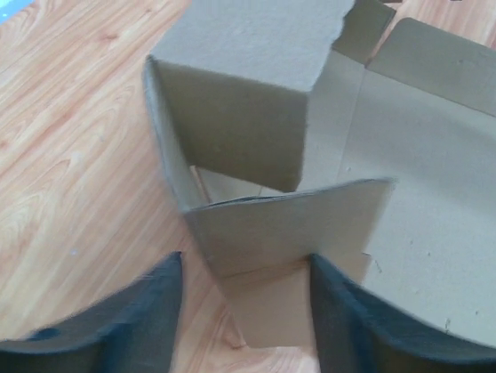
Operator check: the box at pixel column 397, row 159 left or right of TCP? Right.
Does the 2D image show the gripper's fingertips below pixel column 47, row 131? Yes.
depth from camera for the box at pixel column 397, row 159 35.9 cm.
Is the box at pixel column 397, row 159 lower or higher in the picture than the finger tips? Higher.
